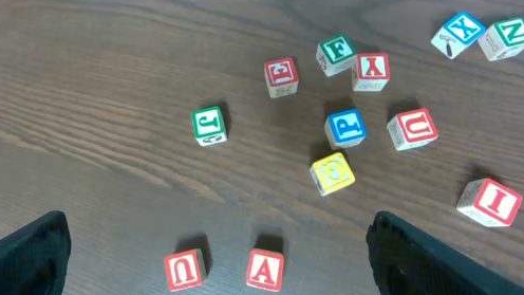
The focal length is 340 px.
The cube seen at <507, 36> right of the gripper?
Yes.
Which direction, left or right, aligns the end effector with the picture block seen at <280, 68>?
Right.
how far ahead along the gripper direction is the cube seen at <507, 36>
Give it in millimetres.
Approx. 268 millimetres.
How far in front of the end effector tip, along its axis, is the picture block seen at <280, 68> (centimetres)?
Approx. 27.7 centimetres.
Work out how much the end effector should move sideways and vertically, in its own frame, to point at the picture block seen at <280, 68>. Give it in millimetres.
Right: 68 millimetres and down: 49 millimetres.
